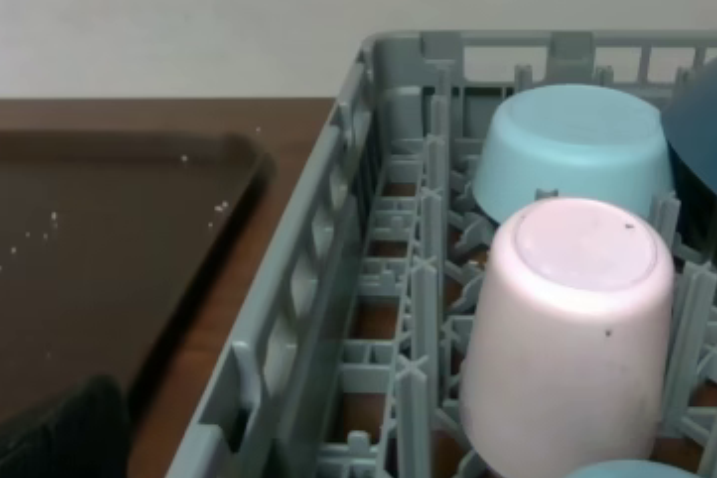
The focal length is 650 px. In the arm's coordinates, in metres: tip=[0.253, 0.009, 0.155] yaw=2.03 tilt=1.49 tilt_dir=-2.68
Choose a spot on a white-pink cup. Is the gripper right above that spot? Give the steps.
White-pink cup: pixel (569, 338)
Where the gripper would land: below the image
Error right in the image ~ 0.036 m
Error up in the image ~ 0.076 m
Image right, in the arm's axes = (cos(yaw), sin(yaw)) = (cos(2.03), sin(2.03)) = (-0.443, 0.896)
Image up, in the arm's axes = (-sin(yaw), cos(yaw)) = (-0.896, -0.443)
Move = error right * image right + error up * image up = 0.036 * (-0.443, 0.896) + 0.076 * (-0.896, -0.443) = (-0.084, -0.001) m
Target = tip + move = (0.253, 0.009) + (-0.084, -0.001) = (0.169, 0.008) m
Distance to move = sqrt((-0.084)**2 + (-0.001)**2) = 0.084 m
Lined up (within 0.02 m)? 0.084 >= 0.02, so no
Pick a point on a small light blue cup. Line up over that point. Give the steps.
Small light blue cup: pixel (573, 145)
Where the gripper would land: below the image
Error right in the image ~ 0.066 m
Error up in the image ~ 0.226 m
Image right, in the arm's axes = (cos(yaw), sin(yaw)) = (cos(2.03), sin(2.03)) = (-0.443, 0.896)
Image up, in the arm's axes = (-sin(yaw), cos(yaw)) = (-0.896, -0.443)
Move = error right * image right + error up * image up = 0.066 * (-0.443, 0.896) + 0.226 * (-0.896, -0.443) = (-0.232, -0.041) m
Target = tip + move = (0.253, 0.009) + (-0.232, -0.041) = (0.021, -0.032) m
Distance to move = sqrt((-0.232)**2 + (-0.041)**2) = 0.236 m
Lined up to begin with (within 0.02 m)? 0.236 >= 0.02, so no
